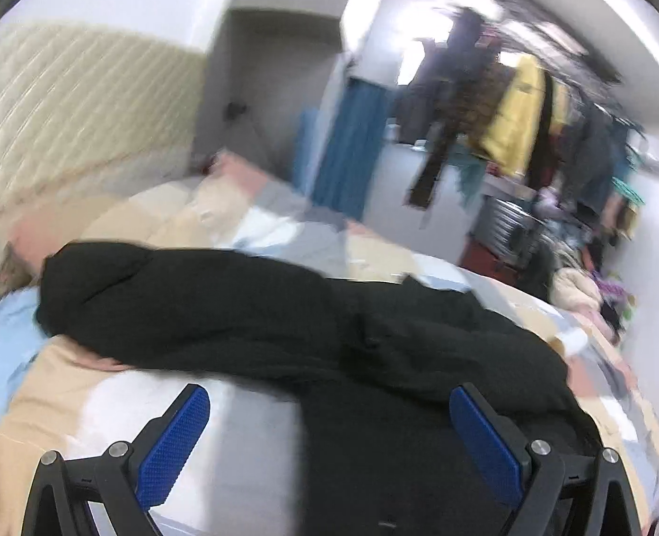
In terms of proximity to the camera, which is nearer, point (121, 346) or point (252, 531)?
point (252, 531)

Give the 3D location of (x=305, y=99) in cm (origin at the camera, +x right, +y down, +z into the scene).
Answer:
(-11.4, -81.0, 122.1)

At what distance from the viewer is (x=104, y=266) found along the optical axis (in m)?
0.297

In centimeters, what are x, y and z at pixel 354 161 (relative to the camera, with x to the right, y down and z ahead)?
(18.3, -79.2, 206.1)

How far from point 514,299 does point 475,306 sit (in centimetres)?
43.2

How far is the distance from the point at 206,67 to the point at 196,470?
1.205 m

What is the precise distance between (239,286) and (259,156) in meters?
1.171

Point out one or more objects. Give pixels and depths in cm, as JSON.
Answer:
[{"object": "jacket", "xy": [287, 312], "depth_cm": 37.8}]

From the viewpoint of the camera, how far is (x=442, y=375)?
331 millimetres

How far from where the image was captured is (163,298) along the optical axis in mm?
310

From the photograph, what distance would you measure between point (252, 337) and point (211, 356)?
5.8 cm

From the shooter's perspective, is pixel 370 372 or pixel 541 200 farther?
pixel 541 200

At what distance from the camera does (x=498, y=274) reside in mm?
1889

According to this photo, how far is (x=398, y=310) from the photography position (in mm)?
508

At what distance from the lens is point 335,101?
60.50 inches

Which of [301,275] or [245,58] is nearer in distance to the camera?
[301,275]

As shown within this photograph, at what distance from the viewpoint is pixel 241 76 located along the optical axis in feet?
3.834

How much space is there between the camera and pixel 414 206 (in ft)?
4.900
